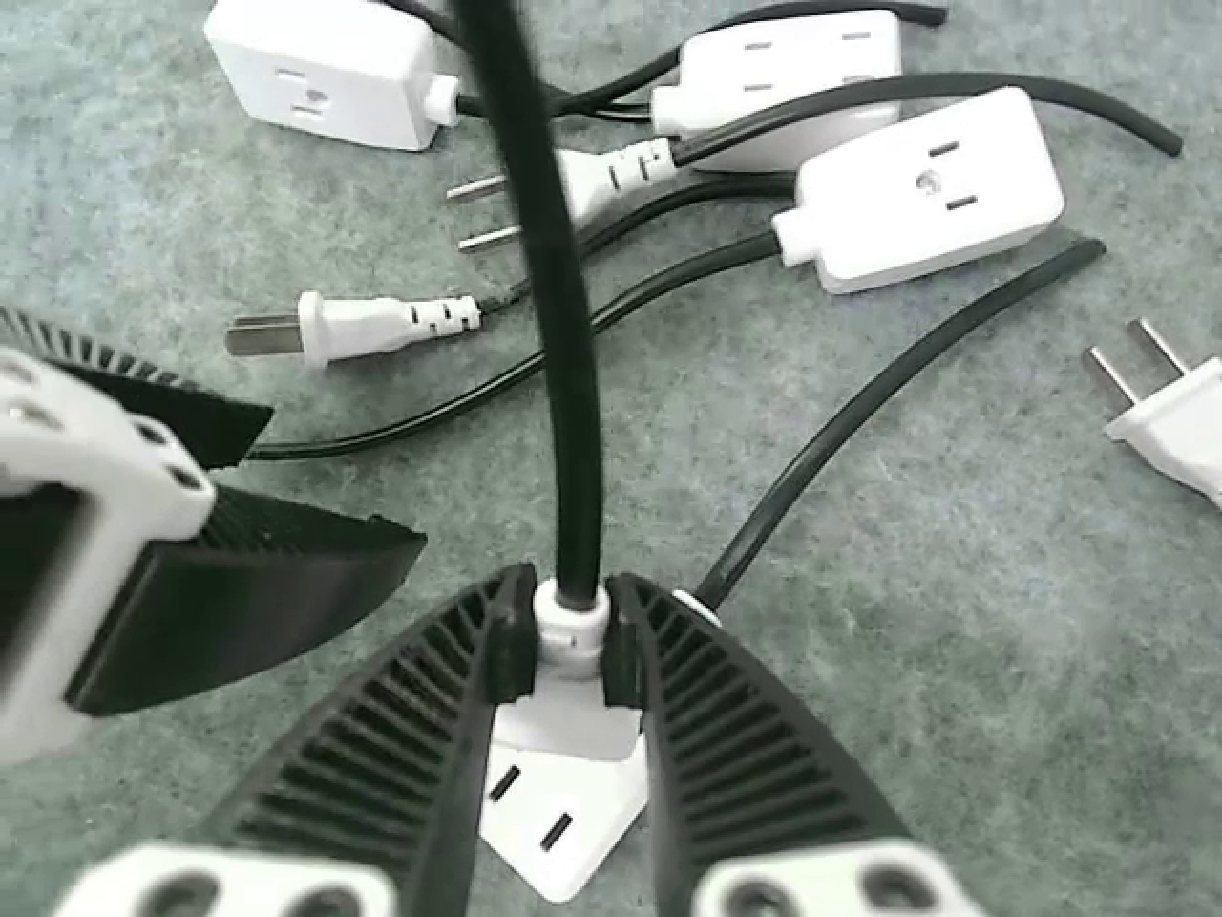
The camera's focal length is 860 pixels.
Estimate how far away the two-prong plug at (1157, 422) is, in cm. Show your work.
Actual span ≈ 2.0 cm
Edge pixels: (1139, 454), (1191, 367)
Span in the image = sqrt((1191 - 1139)^2 + (454 - 367)^2) = 101 px
Depth = focal length * actual span / span in the image = 860 * 2.0 / 101 = 17.0 cm
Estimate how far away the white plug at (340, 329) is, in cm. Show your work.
Actual span ≈ 4.8 cm
Edge pixels: (232, 326), (453, 334)
Span in the image = sqrt((453 - 232)^2 + (334 - 326)^2) = 221 px
Depth = focal length * actual span / span in the image = 860 * 4.8 / 221 = 18.7 cm
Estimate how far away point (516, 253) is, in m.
0.214
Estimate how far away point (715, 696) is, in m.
0.100
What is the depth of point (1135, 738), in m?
0.164
